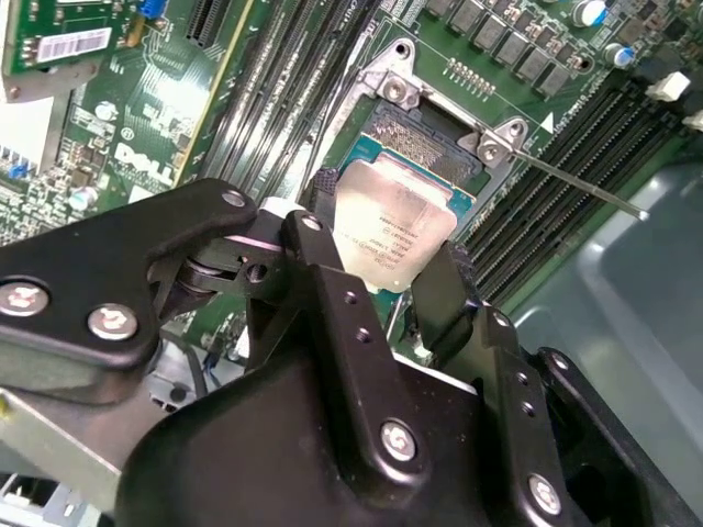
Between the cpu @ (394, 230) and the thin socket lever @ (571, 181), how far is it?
approx. 8.7 centimetres
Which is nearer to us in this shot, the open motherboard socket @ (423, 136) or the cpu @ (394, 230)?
the cpu
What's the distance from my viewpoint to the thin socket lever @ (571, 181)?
approx. 18.1 centimetres
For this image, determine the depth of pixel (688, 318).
approx. 14.7 centimetres
